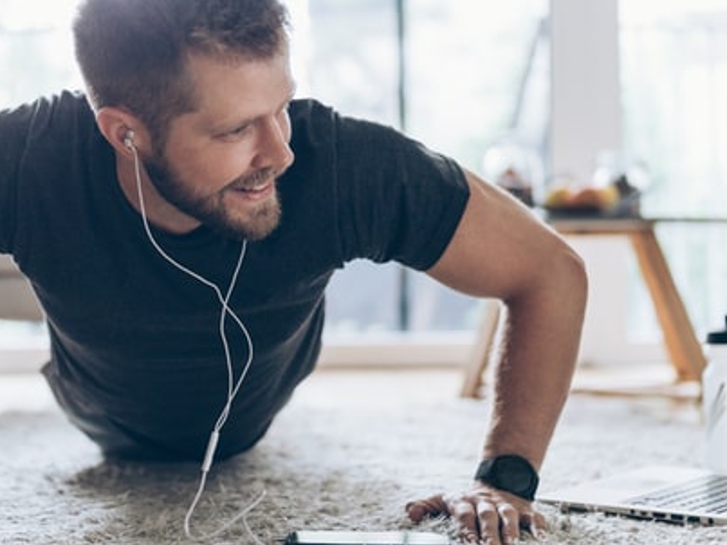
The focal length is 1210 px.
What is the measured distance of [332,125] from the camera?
1.23 m

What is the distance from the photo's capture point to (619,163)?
2.59 meters

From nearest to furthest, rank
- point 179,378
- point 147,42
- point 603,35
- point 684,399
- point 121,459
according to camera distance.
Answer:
1. point 147,42
2. point 179,378
3. point 121,459
4. point 684,399
5. point 603,35

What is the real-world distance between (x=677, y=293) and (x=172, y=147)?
159cm

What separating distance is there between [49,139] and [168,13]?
20cm

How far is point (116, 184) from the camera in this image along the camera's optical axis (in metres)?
1.21

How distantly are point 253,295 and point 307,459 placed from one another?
47 centimetres

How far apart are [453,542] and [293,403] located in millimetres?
1347

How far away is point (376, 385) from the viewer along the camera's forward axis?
2.92 metres

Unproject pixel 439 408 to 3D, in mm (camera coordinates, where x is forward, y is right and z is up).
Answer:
(2344, 142, -259)

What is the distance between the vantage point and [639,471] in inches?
59.1

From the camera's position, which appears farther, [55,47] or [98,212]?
[55,47]

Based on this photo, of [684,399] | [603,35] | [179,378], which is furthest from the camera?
[603,35]

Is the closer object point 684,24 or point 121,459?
point 121,459

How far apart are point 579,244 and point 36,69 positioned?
5.43 feet

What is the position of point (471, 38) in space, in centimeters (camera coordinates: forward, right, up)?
(360, 32, 69)

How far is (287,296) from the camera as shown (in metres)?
1.27

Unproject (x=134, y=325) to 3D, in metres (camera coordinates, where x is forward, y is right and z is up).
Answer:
(1.24, -0.24, -0.06)

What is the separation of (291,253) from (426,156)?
17 centimetres

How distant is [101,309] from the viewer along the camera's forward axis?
123 cm

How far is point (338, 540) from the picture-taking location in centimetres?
108

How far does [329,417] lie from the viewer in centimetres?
218

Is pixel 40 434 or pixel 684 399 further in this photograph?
pixel 684 399
